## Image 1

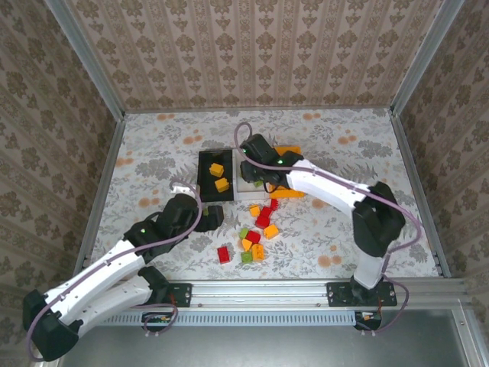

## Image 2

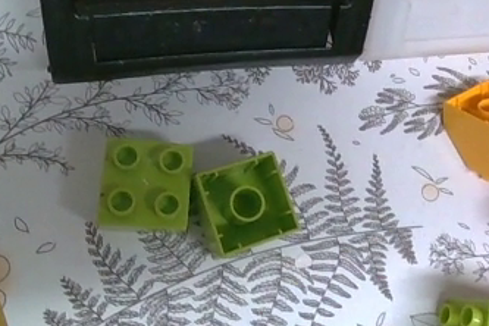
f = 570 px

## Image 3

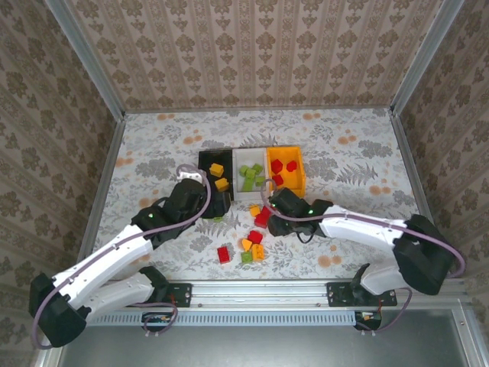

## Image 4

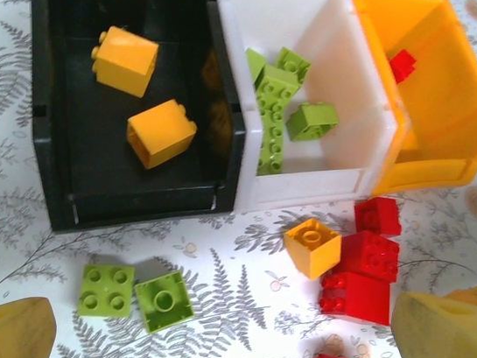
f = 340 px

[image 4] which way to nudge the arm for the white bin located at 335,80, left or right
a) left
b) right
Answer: b
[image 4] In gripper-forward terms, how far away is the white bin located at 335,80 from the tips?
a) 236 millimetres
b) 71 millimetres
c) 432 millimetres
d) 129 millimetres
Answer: a
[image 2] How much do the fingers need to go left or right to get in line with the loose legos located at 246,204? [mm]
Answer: 15 millimetres left
